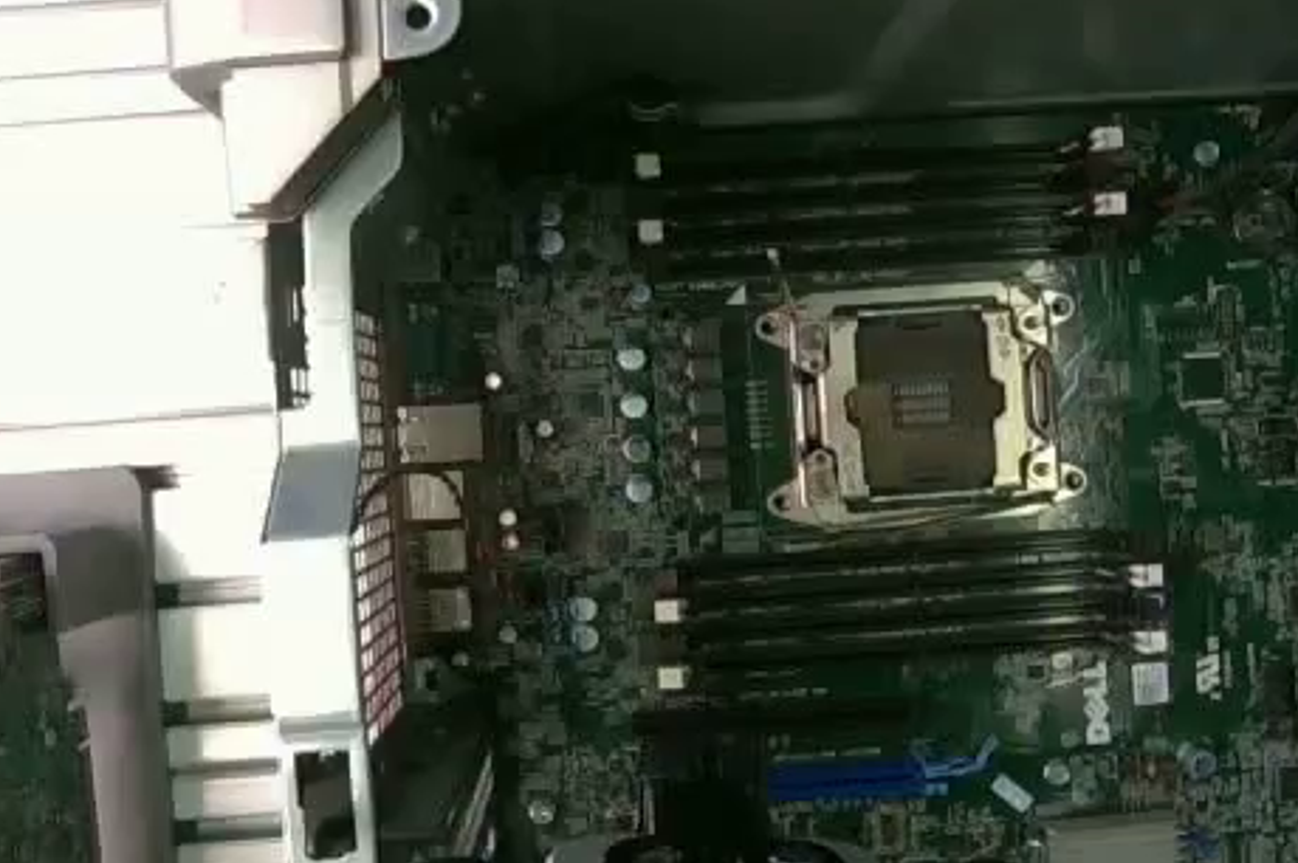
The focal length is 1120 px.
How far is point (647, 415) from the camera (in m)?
0.35
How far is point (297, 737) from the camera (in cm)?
20.4
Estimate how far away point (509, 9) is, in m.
0.23
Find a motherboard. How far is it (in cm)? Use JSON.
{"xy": [893, 478], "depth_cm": 35.4}
